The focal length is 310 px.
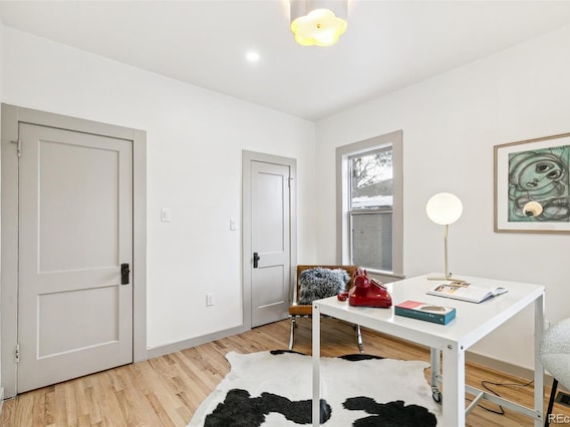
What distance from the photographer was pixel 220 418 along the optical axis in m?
1.95

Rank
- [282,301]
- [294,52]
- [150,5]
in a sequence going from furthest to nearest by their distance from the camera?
[282,301] > [294,52] > [150,5]

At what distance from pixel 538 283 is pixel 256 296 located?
2.71 m

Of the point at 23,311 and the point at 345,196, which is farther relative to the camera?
the point at 345,196

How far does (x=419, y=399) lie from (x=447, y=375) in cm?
130

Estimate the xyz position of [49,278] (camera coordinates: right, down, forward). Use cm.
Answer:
(-184, 51, 244)

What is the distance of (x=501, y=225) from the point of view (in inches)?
99.7

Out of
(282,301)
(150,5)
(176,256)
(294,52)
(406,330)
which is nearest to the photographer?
(406,330)

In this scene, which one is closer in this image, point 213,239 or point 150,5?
point 150,5

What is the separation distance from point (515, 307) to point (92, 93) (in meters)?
3.35

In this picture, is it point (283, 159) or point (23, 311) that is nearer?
point (23, 311)

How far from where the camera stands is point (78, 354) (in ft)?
8.35

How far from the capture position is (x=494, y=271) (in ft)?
8.44

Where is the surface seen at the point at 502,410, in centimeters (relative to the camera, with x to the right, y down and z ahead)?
(145, 131, 200)

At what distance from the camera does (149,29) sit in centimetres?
230

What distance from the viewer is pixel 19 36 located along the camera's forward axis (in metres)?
2.33

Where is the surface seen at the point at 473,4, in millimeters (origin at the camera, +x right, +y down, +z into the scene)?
(1242, -1380, 1982)

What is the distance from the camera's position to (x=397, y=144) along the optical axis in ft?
10.8

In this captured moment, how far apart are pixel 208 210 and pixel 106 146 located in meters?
1.09

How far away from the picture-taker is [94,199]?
8.68 ft

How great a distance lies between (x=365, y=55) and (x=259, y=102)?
145cm

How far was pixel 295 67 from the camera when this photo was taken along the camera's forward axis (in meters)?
2.81

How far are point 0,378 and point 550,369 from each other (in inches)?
137
